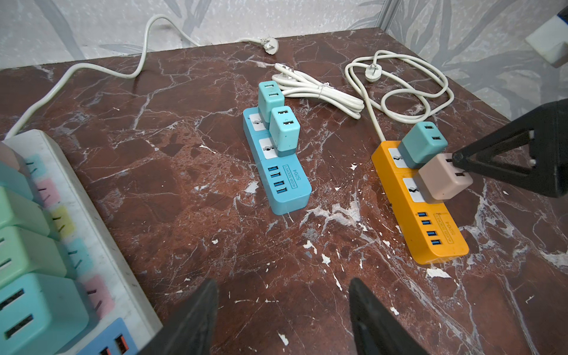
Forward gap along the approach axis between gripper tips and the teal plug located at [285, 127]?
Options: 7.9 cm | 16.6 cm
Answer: 16.6 cm
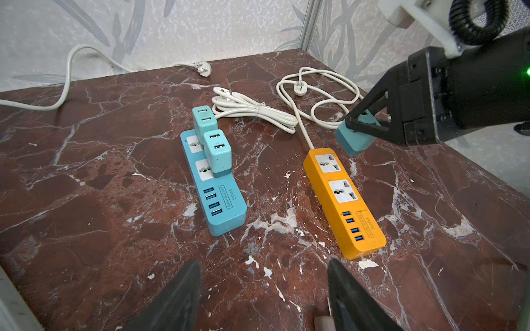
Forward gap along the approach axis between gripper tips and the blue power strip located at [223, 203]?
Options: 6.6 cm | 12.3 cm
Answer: 12.3 cm
